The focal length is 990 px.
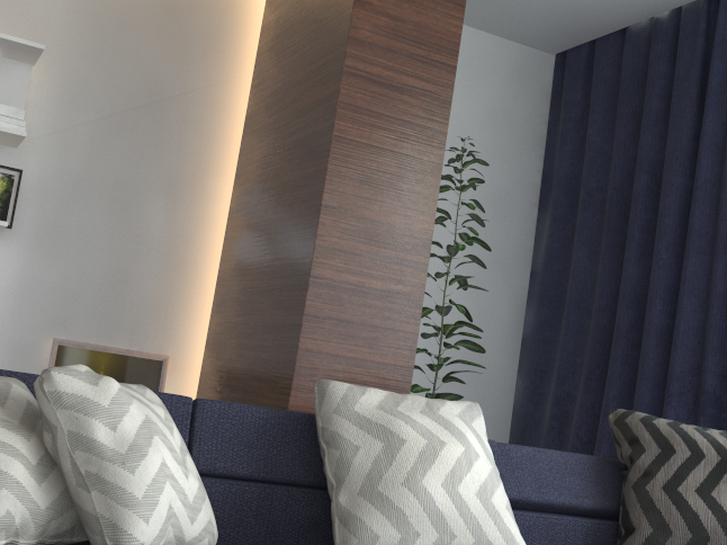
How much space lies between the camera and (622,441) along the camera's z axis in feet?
9.12

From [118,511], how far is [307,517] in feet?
2.12

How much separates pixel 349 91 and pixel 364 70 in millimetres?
102

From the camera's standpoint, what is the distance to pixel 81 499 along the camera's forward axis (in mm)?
1756

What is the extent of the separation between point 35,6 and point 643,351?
2943 mm

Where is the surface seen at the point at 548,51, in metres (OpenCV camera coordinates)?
(0.96, -1.15, 5.15)

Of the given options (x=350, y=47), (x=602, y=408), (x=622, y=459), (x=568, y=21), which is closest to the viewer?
(x=622, y=459)

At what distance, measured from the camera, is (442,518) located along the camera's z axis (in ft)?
7.06

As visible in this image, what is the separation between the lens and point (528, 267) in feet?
16.7

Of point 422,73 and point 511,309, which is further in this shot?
point 511,309

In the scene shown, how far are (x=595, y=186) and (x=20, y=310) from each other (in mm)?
2659

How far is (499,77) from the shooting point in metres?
5.04

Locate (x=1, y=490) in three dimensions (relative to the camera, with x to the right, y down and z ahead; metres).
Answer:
(-0.61, 0.36, 1.67)

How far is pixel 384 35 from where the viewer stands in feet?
11.7

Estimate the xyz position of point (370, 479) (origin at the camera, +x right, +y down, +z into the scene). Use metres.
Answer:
(0.02, 0.44, 2.15)

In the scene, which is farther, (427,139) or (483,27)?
(483,27)

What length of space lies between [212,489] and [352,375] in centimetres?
131

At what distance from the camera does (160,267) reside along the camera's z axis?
4.36 metres

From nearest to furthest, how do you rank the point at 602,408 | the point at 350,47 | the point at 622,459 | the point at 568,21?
the point at 622,459 → the point at 350,47 → the point at 602,408 → the point at 568,21

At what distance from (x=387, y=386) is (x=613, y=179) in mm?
1712

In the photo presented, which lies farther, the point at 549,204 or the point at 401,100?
the point at 549,204

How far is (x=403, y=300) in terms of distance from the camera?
140 inches

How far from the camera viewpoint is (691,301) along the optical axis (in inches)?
158
